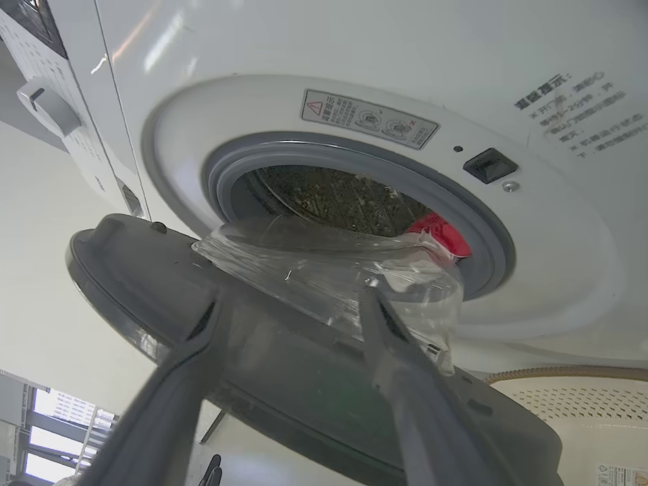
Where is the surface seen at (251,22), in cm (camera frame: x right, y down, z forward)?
(-3.3, -10.0, 14.5)

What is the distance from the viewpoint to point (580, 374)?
1.431 ft

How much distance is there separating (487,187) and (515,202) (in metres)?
0.022

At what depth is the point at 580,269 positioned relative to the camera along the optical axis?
11.00 inches

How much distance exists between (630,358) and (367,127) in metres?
0.390

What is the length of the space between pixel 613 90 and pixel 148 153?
0.343 m

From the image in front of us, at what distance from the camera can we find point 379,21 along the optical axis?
0.427 feet

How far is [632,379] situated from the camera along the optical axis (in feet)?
1.297

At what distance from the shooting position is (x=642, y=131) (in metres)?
0.138

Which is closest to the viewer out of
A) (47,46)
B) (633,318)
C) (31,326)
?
(47,46)

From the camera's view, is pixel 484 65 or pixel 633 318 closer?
pixel 484 65

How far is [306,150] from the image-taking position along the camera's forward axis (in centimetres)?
24.8

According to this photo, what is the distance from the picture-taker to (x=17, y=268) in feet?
5.226

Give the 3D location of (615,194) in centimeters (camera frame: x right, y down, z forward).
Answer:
(14.2, -2.4, 17.4)

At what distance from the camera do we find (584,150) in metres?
0.156

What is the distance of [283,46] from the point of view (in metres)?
0.153

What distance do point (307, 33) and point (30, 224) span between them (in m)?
1.980

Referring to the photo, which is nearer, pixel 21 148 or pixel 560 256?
pixel 560 256

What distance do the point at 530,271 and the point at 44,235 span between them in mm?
2000

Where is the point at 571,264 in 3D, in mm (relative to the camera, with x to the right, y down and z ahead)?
(193, 17, 278)

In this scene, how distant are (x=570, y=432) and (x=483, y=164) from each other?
50.5 cm

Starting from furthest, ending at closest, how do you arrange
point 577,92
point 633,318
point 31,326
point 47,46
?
1. point 31,326
2. point 633,318
3. point 47,46
4. point 577,92
